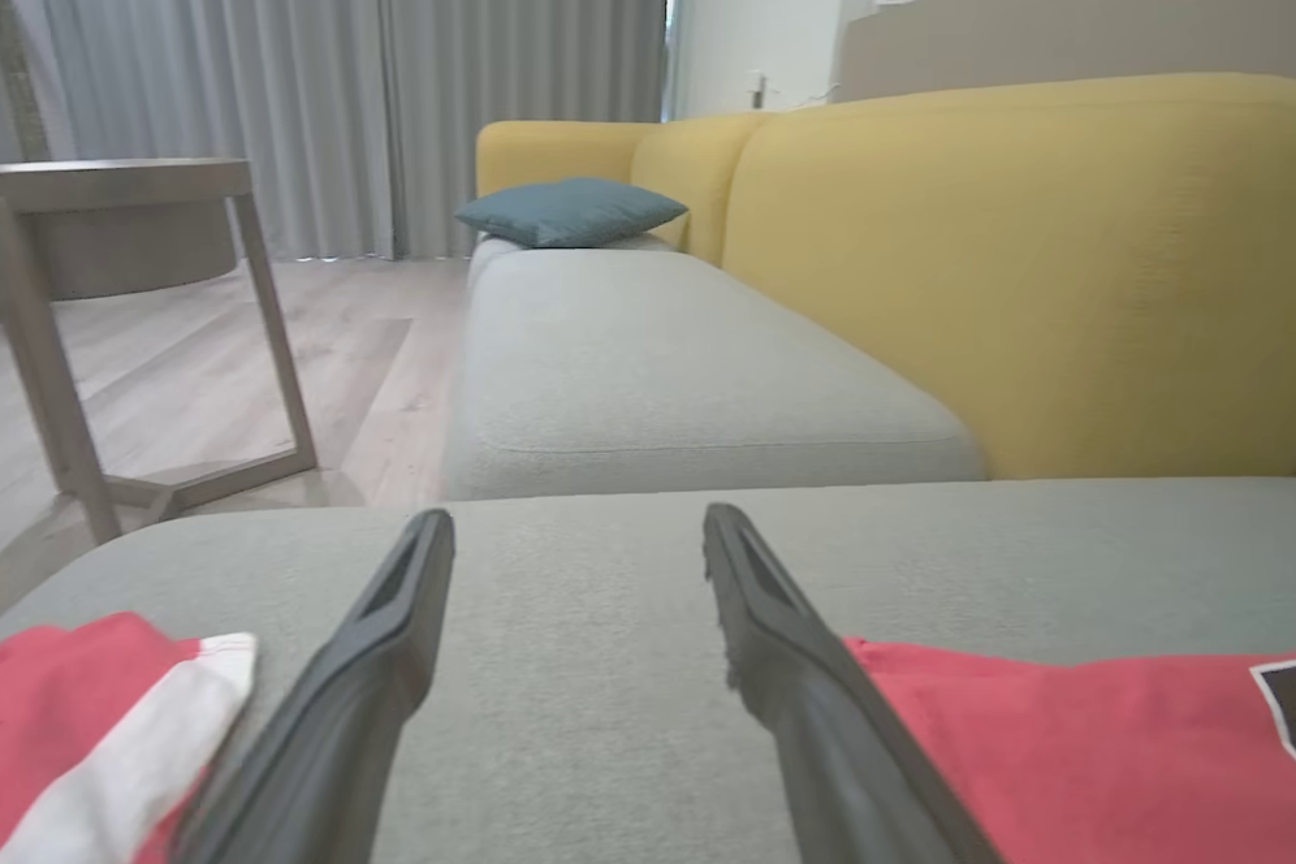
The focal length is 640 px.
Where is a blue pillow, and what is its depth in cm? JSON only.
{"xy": [569, 211], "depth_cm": 161.4}
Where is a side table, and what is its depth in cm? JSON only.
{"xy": [68, 211], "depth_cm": 73.8}
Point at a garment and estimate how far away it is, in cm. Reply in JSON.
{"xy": [1107, 769], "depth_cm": 19.6}
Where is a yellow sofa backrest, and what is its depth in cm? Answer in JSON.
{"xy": [1045, 263], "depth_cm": 61.9}
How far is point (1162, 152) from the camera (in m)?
0.520
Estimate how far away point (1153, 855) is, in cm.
17.4
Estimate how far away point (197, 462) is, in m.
1.284
